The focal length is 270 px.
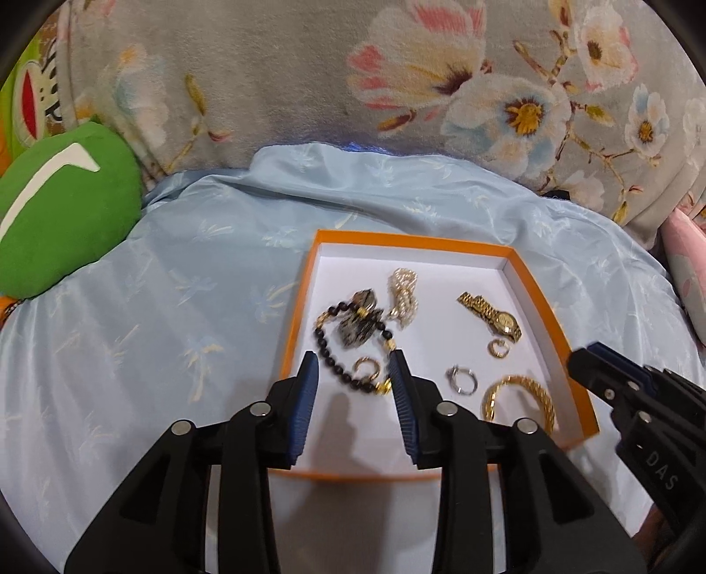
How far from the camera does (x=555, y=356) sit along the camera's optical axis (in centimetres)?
16.9

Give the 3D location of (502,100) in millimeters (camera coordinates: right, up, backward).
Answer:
(209, 260, -268)

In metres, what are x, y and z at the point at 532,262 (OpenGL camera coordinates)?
(0.211, 0.028, -0.267)

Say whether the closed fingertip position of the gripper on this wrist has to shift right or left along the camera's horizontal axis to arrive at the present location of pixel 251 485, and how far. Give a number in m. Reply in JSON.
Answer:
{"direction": "left", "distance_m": 0.023}

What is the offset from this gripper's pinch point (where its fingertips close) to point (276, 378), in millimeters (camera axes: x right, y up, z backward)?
(-51, -26, -38)

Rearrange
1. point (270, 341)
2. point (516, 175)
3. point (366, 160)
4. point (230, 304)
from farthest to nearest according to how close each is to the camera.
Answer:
point (516, 175), point (366, 160), point (230, 304), point (270, 341)

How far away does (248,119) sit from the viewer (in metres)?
0.310

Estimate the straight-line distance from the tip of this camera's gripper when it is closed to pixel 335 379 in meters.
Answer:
0.051

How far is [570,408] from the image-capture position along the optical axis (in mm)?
137

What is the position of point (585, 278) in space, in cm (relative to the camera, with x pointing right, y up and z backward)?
(29.6, 1.0, -25.1)

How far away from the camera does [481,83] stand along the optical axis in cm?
25.8

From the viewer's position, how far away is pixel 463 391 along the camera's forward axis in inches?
6.58

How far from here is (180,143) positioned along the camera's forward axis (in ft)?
1.054

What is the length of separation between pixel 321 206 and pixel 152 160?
1.082ft

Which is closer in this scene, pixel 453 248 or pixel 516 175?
pixel 453 248

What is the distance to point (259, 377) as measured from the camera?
0.168m

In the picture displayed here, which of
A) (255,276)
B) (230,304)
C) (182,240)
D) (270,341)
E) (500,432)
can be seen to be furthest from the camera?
(182,240)

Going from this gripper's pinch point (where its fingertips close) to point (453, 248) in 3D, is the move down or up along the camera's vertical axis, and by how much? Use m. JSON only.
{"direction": "up", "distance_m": 0.072}

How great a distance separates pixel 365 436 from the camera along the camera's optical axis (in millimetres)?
145

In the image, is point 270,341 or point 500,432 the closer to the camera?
point 500,432

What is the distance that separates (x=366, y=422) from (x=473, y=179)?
12.73 inches

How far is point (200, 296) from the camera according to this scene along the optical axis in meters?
0.210

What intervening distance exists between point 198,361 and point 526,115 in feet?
1.595

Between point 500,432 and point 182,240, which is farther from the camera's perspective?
point 182,240

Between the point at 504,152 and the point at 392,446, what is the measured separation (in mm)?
417

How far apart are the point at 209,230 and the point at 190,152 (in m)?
0.180

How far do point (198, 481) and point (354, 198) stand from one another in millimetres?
294
